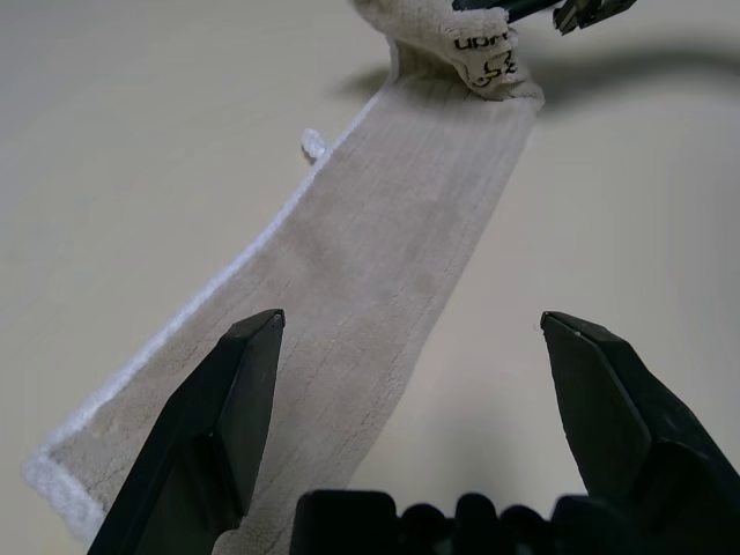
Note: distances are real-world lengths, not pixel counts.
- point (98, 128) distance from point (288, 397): 324 mm
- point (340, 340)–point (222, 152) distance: 199 mm
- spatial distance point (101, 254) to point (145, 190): 61 mm
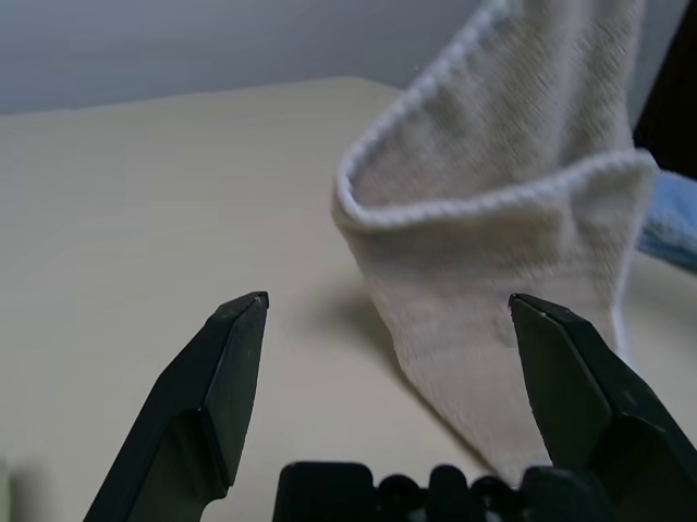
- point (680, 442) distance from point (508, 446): 207 mm
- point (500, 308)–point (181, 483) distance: 277 mm
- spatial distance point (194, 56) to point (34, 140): 482 mm
